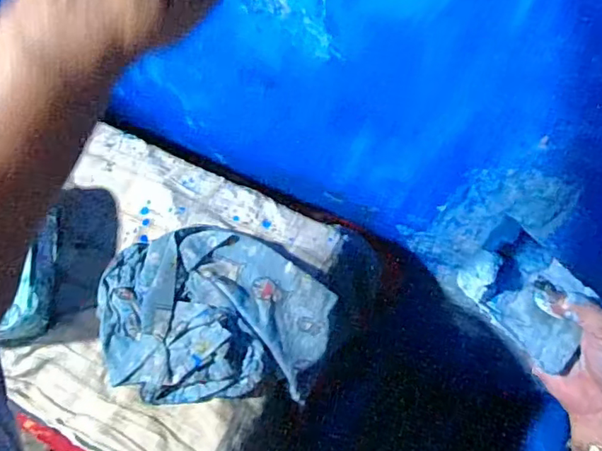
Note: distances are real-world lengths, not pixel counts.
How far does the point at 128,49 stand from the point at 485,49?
12.92 inches

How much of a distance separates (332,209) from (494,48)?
0.39 meters

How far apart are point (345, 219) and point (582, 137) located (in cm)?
37.1

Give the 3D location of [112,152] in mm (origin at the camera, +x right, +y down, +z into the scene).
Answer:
(-262, -102, 745)

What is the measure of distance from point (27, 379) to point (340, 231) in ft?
1.41

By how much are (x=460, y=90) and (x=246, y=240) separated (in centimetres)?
29.9

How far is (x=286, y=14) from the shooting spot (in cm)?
50.8

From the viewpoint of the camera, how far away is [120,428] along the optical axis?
608 mm

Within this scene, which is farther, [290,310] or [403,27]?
[290,310]

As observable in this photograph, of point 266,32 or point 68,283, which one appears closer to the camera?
point 266,32

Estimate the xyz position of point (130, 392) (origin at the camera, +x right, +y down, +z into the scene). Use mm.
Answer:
(-205, 201, 645)

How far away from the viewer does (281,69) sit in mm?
593

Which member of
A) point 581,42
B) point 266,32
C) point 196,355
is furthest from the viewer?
point 196,355

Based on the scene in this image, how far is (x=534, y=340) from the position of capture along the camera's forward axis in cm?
42.7

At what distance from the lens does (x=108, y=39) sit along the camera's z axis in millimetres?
219

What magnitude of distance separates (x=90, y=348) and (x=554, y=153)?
55.6 centimetres

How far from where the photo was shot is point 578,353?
43.2cm

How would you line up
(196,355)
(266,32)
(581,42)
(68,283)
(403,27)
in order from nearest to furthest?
(581,42) → (403,27) → (266,32) → (196,355) → (68,283)

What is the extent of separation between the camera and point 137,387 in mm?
641

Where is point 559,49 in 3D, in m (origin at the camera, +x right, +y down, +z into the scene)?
(0.195, -0.132, 0.414)

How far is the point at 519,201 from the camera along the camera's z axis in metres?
0.59

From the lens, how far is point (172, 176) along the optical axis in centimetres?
72.6
